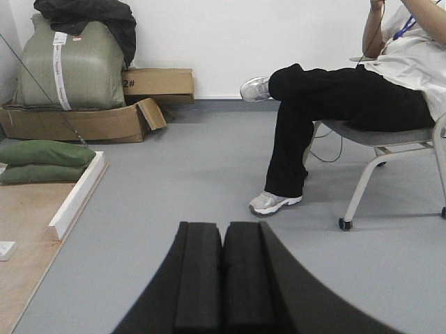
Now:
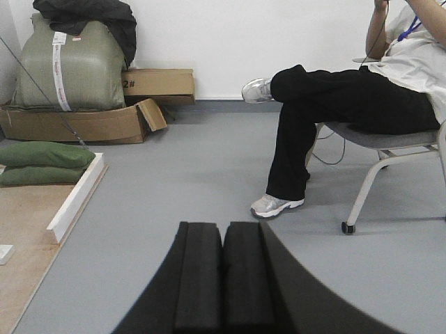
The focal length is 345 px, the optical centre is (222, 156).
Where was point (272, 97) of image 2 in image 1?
[270, 96]
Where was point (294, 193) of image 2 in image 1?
[292, 190]
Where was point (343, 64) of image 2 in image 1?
[340, 63]
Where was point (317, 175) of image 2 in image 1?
[315, 173]
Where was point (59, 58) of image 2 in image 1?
[60, 58]
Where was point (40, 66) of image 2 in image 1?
[40, 66]
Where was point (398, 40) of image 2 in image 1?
[393, 38]
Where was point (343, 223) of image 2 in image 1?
[341, 219]
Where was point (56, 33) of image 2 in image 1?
[56, 33]
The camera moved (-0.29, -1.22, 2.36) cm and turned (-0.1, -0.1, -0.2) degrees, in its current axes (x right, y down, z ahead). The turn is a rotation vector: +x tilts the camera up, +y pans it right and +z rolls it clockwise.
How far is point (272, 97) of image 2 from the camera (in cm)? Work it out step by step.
Match in image 1: (270, 96)
Lens distortion: small
Corrected for the turn = (270, 96) rotated by (0.1, 0.1, 0.2) degrees = (271, 96)
Parallax in x = 271 - 272 = -1 px, too small to triangulate
Depth ~ 150.8 cm
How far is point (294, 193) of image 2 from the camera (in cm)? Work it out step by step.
Match in image 1: (292, 190)
Lens distortion: small
Corrected for the turn = (292, 190) rotated by (0.1, 0.1, 0.2) degrees = (292, 190)
Parallax in y = 190 - 193 = -3 px, too small to triangulate
Depth ~ 158.0 cm
